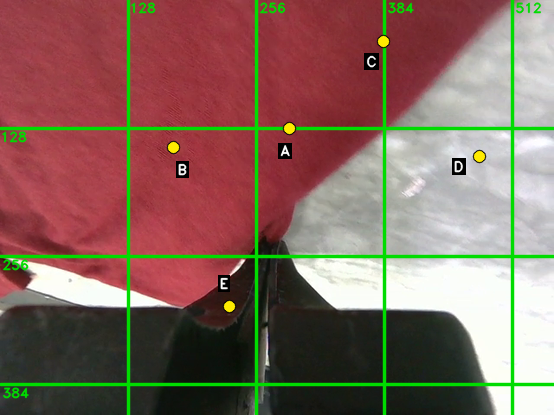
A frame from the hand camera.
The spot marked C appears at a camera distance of 0.074 metres.
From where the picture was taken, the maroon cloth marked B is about 0.116 metres away.
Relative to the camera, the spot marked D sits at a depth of 0.093 metres.
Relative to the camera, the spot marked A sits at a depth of 0.098 metres.
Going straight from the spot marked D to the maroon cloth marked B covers 0.094 metres.
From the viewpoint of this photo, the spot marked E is 0.078 metres away.
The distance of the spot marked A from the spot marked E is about 0.051 metres.
